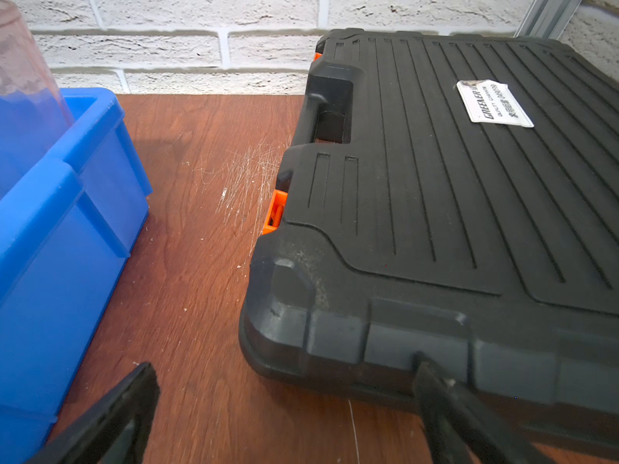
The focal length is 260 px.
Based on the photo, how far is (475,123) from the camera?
0.649 ft

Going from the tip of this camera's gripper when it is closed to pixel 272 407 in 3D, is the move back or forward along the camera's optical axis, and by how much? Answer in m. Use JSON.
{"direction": "forward", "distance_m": 0.054}

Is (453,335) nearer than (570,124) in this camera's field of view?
Yes

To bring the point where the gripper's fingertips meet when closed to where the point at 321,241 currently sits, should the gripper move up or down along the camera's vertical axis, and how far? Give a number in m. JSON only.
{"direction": "up", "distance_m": 0.044}

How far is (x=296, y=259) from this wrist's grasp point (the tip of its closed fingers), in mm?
42

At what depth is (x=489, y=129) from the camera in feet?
0.63

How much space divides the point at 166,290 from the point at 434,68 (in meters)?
0.30

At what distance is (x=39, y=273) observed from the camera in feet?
0.37

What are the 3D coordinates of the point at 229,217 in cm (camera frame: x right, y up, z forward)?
(-7.4, 1.3, 23.1)

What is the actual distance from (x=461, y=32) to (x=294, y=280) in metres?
0.45

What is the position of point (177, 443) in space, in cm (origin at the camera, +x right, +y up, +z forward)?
(-7.1, -10.6, 13.5)

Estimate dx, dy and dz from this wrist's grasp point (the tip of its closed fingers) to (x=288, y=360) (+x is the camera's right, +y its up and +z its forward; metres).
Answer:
(0.001, -0.001, 0.014)

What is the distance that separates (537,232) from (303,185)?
11.6 centimetres

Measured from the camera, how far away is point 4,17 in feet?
0.34

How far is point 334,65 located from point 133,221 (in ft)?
0.74

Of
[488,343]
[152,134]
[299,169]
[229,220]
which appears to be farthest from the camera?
[152,134]

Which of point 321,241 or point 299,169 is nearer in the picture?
point 321,241

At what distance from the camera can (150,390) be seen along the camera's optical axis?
0.283ft

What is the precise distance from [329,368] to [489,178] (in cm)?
13.5

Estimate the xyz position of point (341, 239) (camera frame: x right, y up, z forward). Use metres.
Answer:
(0.014, -0.003, 0.123)

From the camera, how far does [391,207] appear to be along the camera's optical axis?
0.458 ft

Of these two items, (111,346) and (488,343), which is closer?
(488,343)

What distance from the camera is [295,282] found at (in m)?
0.11

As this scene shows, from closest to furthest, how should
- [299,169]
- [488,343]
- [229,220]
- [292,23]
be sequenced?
[488,343] → [299,169] → [229,220] → [292,23]

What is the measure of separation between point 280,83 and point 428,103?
0.28 meters

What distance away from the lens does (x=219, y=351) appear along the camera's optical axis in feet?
0.54

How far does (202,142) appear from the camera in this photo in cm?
30.0
